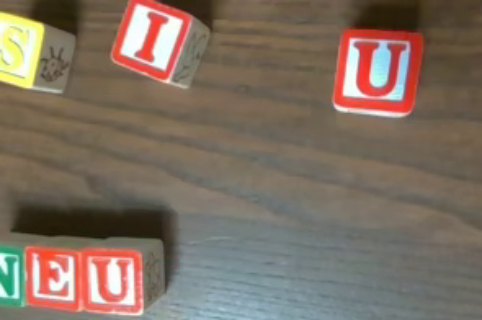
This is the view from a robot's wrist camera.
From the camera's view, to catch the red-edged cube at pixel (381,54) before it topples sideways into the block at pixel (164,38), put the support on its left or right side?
Left
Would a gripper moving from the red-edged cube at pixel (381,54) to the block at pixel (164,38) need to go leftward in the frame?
Yes
